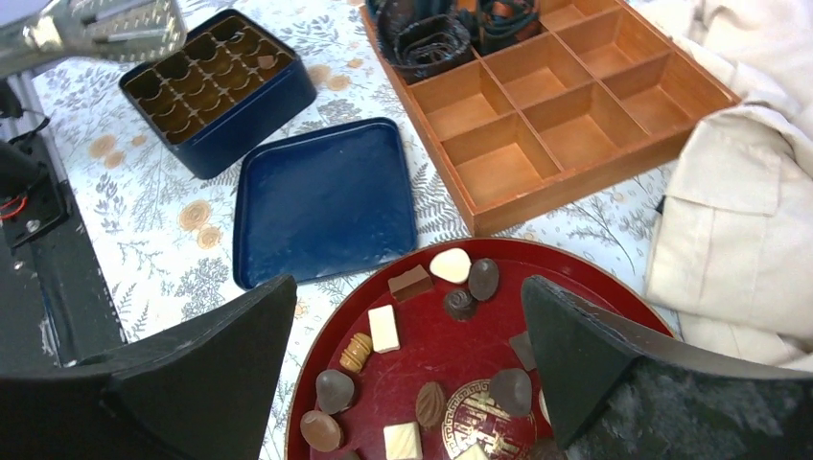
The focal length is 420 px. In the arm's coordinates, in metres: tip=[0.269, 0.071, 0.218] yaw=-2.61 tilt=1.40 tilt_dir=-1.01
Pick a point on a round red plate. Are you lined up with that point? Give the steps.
Round red plate: at (452, 354)
Where the gripper would land if lowered straight down: (454, 387)
Gap right in the image ≈ 0.000 m
Gap up in the image ≈ 0.026 m
Image right, in the arm's axes = (cos(yaw), sin(yaw)) = (cos(-2.61), sin(-2.61)) = (-0.862, -0.507)
Image up, in the arm's axes = (-sin(yaw), cos(yaw)) = (0.507, -0.862)
Move = gap right × image right + gap up × image up = 0.000 × (-0.862, -0.507) + 0.026 × (0.507, -0.862) = (0.013, -0.022) m
Goal = tip + move = (0.269, 0.071) + (0.013, -0.022) = (0.282, 0.049) m
Distance to move = √(0.013² + (-0.022)²) = 0.026 m
Lined up (within 0.02 m)? 0.026 ≥ 0.02, so no
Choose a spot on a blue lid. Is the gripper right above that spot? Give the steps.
Blue lid: at (326, 215)
Where the gripper would land if lowered straight down: (454, 387)
Gap right in the image ≈ -0.122 m
Gap up in the image ≈ 0.175 m
Image right, in the arm's axes = (cos(yaw), sin(yaw)) = (cos(-2.61), sin(-2.61)) = (-0.862, -0.507)
Image up, in the arm's axes = (-sin(yaw), cos(yaw)) = (0.507, -0.862)
Move = gap right × image right + gap up × image up = -0.122 × (-0.862, -0.507) + 0.175 × (0.507, -0.862) = (0.194, -0.089) m
Goal = tip + move = (0.269, 0.071) + (0.194, -0.089) = (0.463, -0.018) m
Distance to move = √(0.194² + (-0.089)²) = 0.213 m
Lined up (within 0.02 m)? 0.213 ≥ 0.02, so no
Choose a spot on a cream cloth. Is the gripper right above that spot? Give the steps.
Cream cloth: at (730, 270)
Where the gripper would land if lowered straight down: (454, 387)
Gap right in the image ≈ 0.212 m
Gap up in the image ≈ 0.070 m
Image right, in the arm's axes = (cos(yaw), sin(yaw)) = (cos(-2.61), sin(-2.61)) = (-0.862, -0.507)
Image up, in the arm's axes = (-sin(yaw), cos(yaw)) = (0.507, -0.862)
Move = gap right × image right + gap up × image up = 0.212 × (-0.862, -0.507) + 0.070 × (0.507, -0.862) = (-0.147, -0.168) m
Goal = tip + move = (0.269, 0.071) + (-0.147, -0.168) = (0.122, -0.097) m
Distance to move = √((-0.147)² + (-0.168)²) = 0.223 m
Lined up (within 0.02 m)? 0.223 ≥ 0.02, so no
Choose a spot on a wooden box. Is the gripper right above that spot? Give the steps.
Wooden box: at (569, 110)
Where the gripper would land if lowered straight down: (454, 387)
Gap right in the image ≈ 0.134 m
Gap up in the image ≈ 0.261 m
Image right, in the arm's axes = (cos(yaw), sin(yaw)) = (cos(-2.61), sin(-2.61)) = (-0.862, -0.507)
Image up, in the arm's axes = (-sin(yaw), cos(yaw)) = (0.507, -0.862)
Move = gap right × image right + gap up × image up = 0.134 × (-0.862, -0.507) + 0.261 × (0.507, -0.862) = (0.017, -0.293) m
Goal = tip + move = (0.269, 0.071) + (0.017, -0.293) = (0.286, -0.222) m
Distance to move = √(0.017² + (-0.293)²) = 0.293 m
Lined up (within 0.02 m)? 0.293 ≥ 0.02, so no
